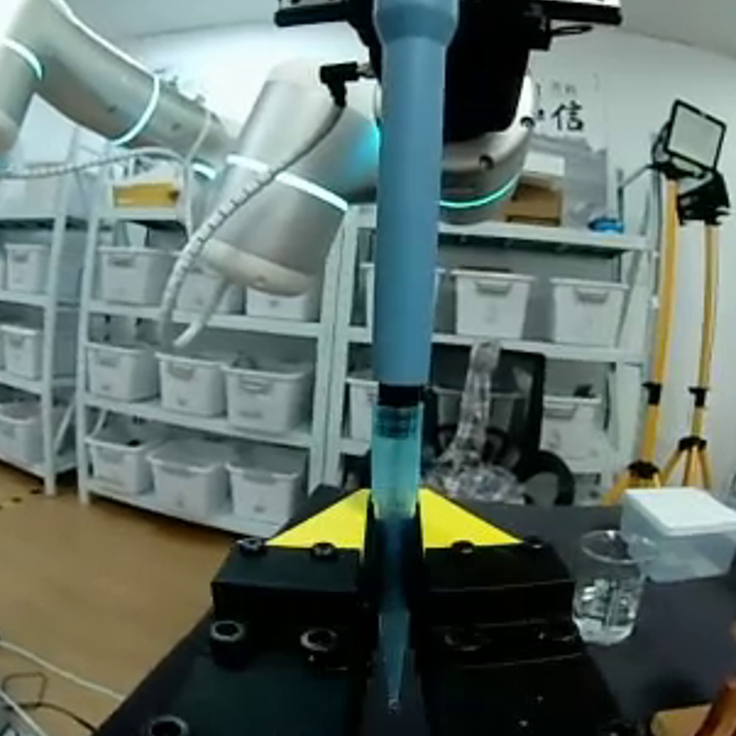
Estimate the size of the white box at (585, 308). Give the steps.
Real size: about 22.1 cm
Edges: (582, 343), (588, 282)
Size in the image = sqrt((588 - 582)^2 + (343 - 282)^2) = 61 px
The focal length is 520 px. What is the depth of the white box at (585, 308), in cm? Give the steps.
Distance = focal length * real size / size in the image = 520 * 22.1 / 61 = 188.4 cm
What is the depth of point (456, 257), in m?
2.272
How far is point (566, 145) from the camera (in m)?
2.293
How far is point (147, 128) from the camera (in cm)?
54.5
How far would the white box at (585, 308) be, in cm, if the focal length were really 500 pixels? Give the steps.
Distance = focal length * real size / size in the image = 500 * 22.1 / 61 = 181.1 cm
